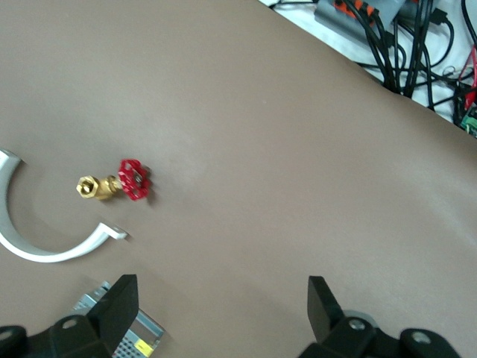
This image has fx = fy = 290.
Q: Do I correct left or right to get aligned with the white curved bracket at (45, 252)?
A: left
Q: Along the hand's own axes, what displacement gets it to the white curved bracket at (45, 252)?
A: left by 238 millimetres, then down by 44 millimetres, then forward by 194 millimetres
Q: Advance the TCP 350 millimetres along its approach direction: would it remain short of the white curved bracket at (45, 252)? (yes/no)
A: no
